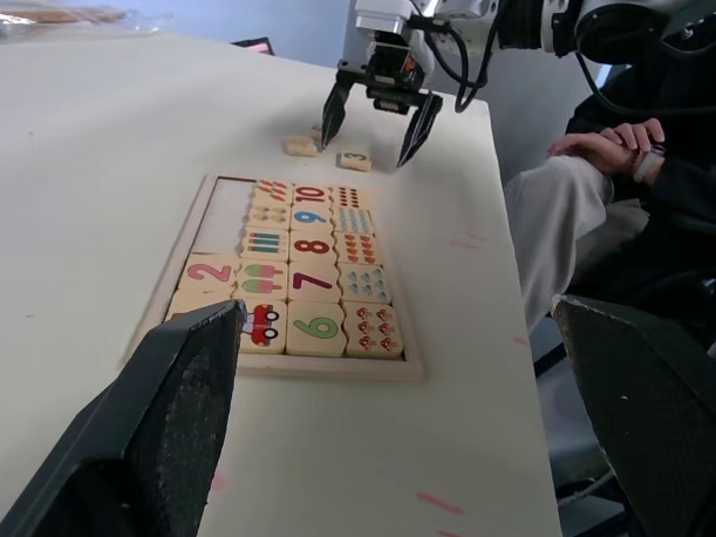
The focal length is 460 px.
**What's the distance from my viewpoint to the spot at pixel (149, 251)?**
Somewhere near 0.252m.

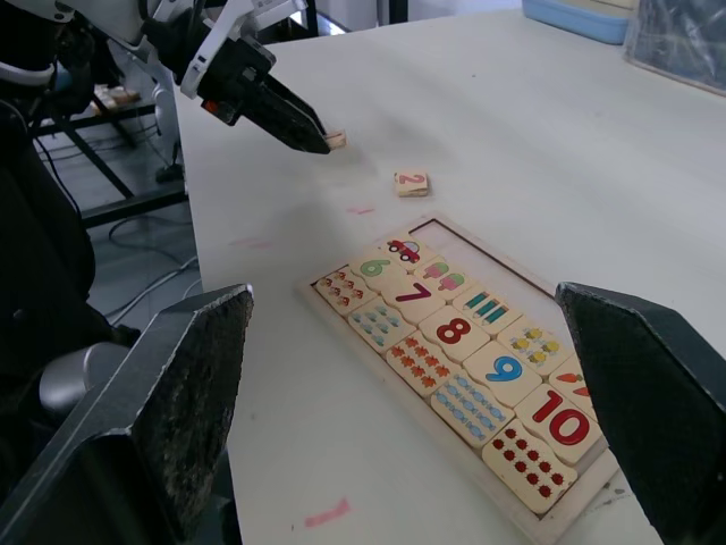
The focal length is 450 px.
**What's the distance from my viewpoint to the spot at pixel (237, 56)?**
Somewhere near 0.325m.

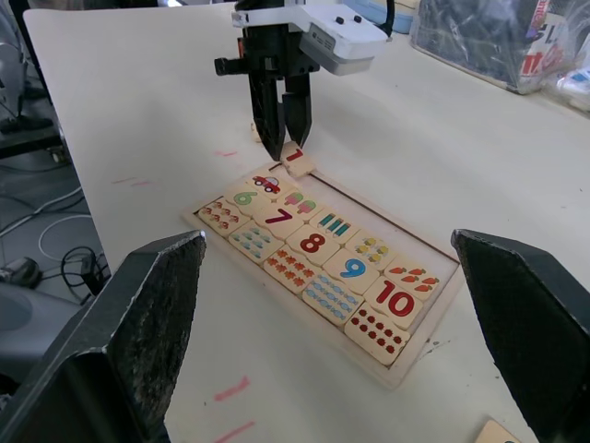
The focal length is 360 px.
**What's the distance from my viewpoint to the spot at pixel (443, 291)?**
Somewhere near 0.254m.

